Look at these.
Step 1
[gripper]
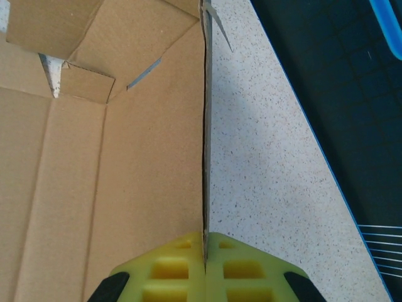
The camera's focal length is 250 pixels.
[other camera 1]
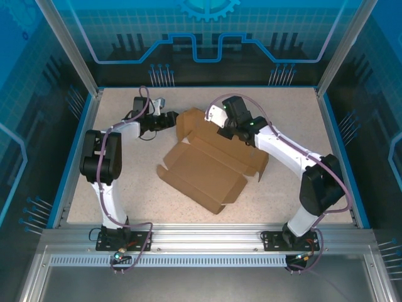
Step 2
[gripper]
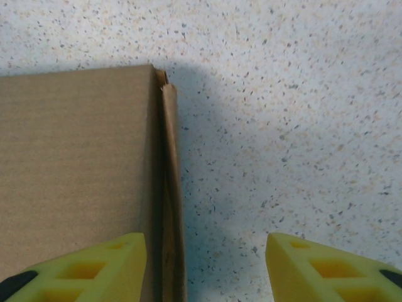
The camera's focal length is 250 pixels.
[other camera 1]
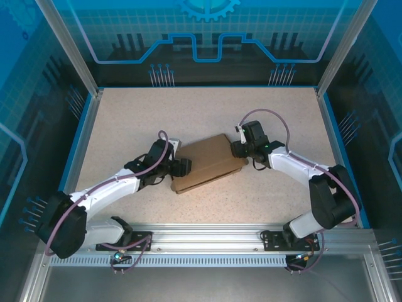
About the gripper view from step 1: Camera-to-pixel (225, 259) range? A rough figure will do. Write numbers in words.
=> Seven centimetres.
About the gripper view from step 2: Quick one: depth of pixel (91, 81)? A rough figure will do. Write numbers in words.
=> Fourteen centimetres.
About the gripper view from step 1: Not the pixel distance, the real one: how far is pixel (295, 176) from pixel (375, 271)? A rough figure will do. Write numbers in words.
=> Twenty-seven centimetres.
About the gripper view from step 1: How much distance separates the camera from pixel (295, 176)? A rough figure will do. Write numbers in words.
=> Thirty-nine centimetres.
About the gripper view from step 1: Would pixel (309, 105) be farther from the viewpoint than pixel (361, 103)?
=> Yes.
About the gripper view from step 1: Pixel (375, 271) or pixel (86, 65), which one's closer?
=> Pixel (86, 65).
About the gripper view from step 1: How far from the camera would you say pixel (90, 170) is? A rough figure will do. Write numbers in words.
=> Twenty-four centimetres.
